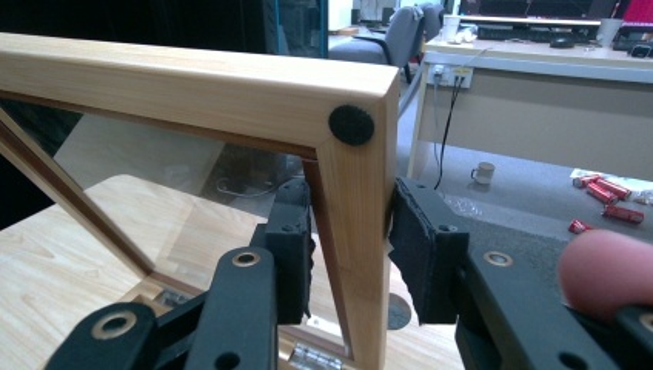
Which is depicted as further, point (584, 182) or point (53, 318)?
point (584, 182)

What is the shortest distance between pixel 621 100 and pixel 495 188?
734mm

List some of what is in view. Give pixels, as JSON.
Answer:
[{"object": "post", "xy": [356, 178]}, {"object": "black round bumper", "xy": [351, 124]}]

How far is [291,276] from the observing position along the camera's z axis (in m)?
0.08

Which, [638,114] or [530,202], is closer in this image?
[638,114]

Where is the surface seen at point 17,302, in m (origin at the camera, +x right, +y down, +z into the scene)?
(-0.349, 0.134, 0.377)

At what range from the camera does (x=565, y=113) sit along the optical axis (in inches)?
48.82

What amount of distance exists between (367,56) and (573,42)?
1893 mm

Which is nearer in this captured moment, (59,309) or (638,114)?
(59,309)

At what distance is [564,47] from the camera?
1275 millimetres

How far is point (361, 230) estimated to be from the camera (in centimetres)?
9.7

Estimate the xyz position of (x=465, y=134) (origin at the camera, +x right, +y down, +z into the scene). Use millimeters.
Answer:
(605, -215, 1444)

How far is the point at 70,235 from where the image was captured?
475mm

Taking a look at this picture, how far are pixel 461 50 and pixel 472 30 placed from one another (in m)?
0.31

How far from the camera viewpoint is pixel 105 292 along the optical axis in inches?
15.37

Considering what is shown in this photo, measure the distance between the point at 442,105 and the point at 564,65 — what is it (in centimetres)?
43.2

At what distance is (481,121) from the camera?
4.540 feet

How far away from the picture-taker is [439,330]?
0.35 metres
